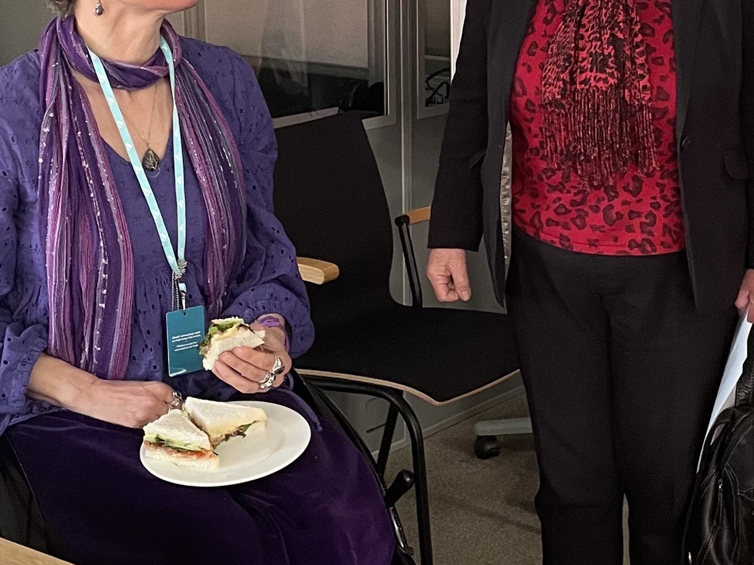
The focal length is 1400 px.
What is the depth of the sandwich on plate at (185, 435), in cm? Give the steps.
Edges: (160, 416), (214, 468)
Real size: about 9.5 cm
Size in pixels = sqrt((214 - 160)^2 + (468 - 416)^2) = 75 px
Depth = focal length * real size / size in pixels = 1400 * 9.5 / 75 = 177.3 cm
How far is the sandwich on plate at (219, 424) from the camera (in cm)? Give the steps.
Edges: (183, 410), (266, 420)
Real size: about 11.1 cm
Size in pixels = sqrt((266 - 183)^2 + (420 - 410)^2) = 84 px
Depth = focal length * real size / size in pixels = 1400 * 11.1 / 84 = 185.0 cm
